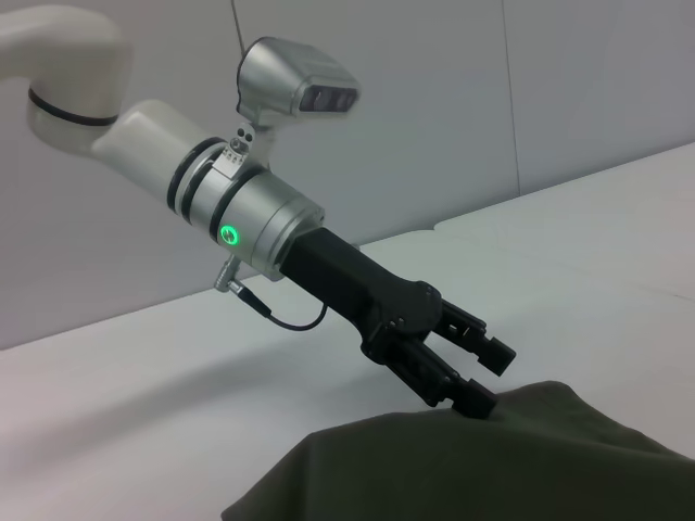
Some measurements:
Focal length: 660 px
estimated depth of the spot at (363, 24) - 877 mm
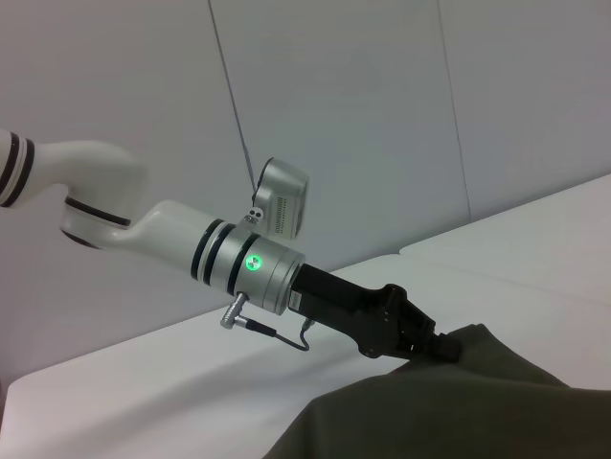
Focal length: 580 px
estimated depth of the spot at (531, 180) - 1126 mm
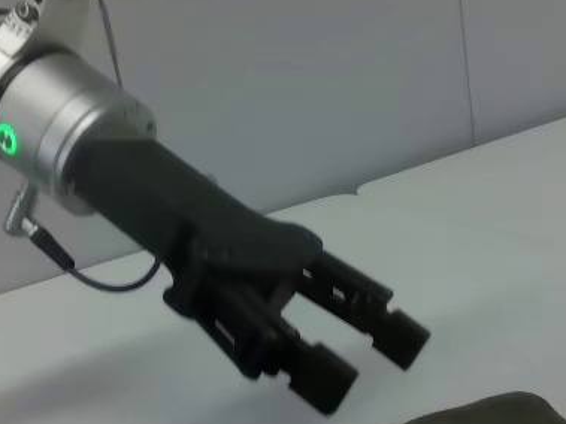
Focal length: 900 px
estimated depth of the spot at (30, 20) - 454 mm
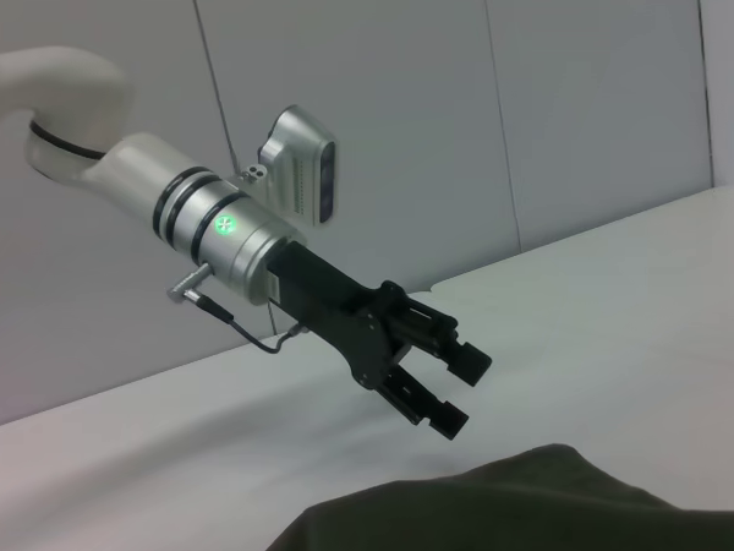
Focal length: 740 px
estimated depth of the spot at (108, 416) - 753 mm
